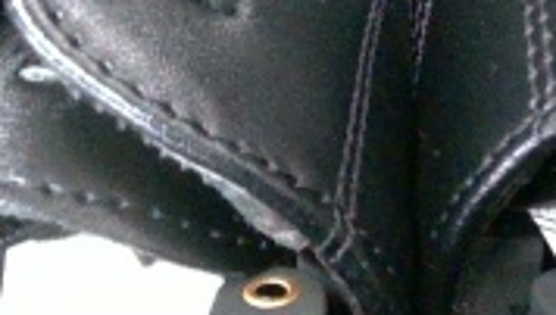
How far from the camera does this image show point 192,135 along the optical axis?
0.08 metres

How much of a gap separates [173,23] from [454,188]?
40 millimetres

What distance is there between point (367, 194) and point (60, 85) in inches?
1.52

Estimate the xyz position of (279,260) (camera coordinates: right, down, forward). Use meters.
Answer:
(0.000, 0.013, 0.086)

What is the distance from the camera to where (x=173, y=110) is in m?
0.08

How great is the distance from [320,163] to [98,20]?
0.03m

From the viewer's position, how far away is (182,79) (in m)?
0.08

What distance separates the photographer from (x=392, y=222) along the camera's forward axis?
8.8cm

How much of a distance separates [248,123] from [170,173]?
0.42 inches

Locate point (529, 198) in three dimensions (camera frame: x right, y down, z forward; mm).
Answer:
(31, 5, 82)

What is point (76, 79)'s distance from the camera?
7.4cm

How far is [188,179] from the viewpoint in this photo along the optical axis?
3.18 inches

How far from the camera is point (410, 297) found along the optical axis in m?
0.09

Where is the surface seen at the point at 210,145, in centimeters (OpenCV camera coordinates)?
(-0.7, -0.1, 7.7)

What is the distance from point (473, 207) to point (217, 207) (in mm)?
31

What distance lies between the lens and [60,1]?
0.08m

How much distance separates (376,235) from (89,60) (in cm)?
4.0

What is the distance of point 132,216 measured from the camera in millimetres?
76
